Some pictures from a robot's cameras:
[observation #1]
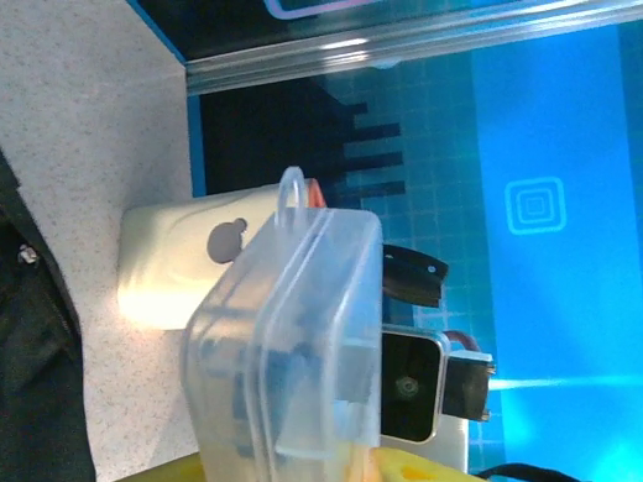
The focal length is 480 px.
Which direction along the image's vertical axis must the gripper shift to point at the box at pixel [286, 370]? Per the wrist feed, pointing the jaws at the box at pixel [286, 370] needs a move up.
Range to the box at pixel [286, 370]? Relative to the camera, the box at pixel [286, 370] sits at a depth of 0.053 metres.
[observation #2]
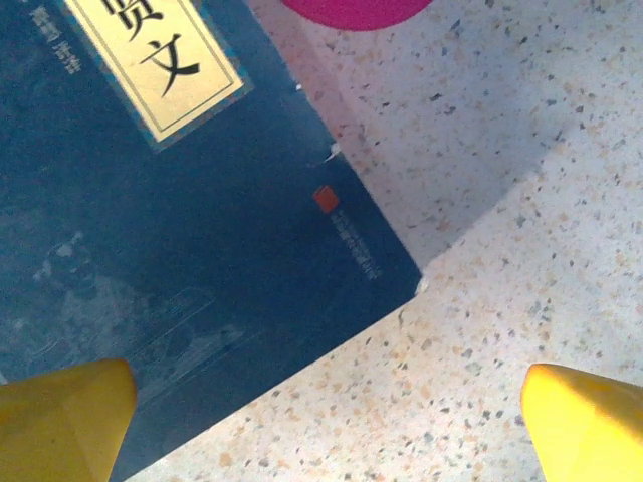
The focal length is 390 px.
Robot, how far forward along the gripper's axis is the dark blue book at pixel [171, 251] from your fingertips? The axial distance from the jaws to the dark blue book at pixel [171, 251] is 0.029 metres.
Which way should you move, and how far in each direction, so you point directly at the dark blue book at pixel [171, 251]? Lining up the fingers on the dark blue book at pixel [171, 251] means moving them 0.044 metres to the left and 0.020 metres up.
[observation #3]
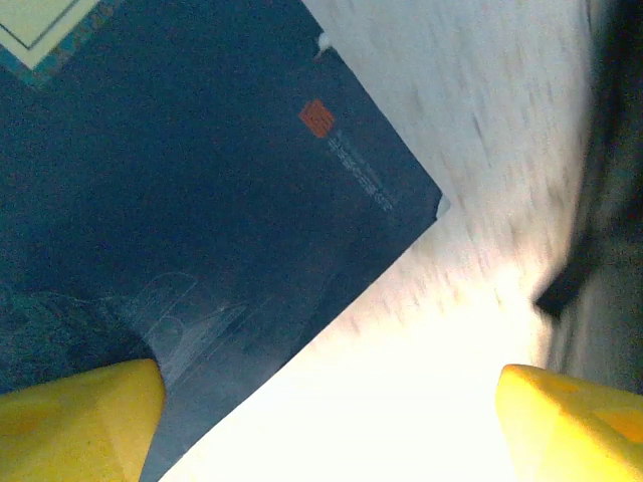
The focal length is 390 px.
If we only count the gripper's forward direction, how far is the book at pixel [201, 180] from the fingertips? The along-axis distance from the fingertips to the book at pixel [201, 180] works out to 0.019 metres.
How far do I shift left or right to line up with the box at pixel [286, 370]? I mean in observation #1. Centering the tool tip on the box at pixel [286, 370] calls for a sideways translation of 0.002 metres to the left.
